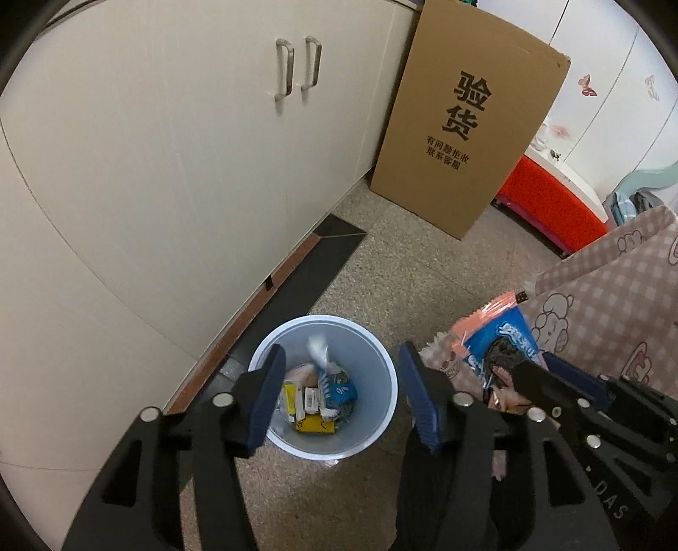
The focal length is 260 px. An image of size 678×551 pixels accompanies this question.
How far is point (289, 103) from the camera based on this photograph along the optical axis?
13.68 inches

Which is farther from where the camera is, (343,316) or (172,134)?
(343,316)

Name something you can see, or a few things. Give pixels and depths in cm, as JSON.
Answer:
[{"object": "round pale-blue plastic trash bin", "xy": [373, 428], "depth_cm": 37.5}, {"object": "yellow packet", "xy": [316, 424], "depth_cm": 52.8}, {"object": "narrow blue-and-white sachet", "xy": [322, 369], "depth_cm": 56.5}, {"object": "bin stand cream cabinet doors", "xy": [191, 148], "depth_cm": 24.6}, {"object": "speckled floor", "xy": [407, 271], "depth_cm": 84.0}, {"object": "tall brown cardboard box", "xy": [466, 127], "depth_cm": 62.5}]

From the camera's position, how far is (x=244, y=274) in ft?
1.80

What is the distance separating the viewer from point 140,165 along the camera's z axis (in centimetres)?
19.4

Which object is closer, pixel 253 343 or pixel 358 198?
pixel 253 343

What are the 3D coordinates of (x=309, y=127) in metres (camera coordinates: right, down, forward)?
(-0.061, -0.305, 0.446)

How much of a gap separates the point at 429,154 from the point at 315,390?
2.593 ft

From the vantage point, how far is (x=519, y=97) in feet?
1.49

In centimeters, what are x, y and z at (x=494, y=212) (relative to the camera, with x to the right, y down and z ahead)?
(76.4, -35.3, 110.7)

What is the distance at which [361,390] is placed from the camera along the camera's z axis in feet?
1.77

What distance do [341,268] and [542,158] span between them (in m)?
1.03

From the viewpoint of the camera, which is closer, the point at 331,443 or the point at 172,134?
the point at 172,134

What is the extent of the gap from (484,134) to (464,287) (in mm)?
520

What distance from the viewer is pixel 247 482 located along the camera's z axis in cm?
46.9

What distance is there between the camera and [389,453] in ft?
1.83

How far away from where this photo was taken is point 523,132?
0.53m

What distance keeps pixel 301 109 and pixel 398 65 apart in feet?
1.56
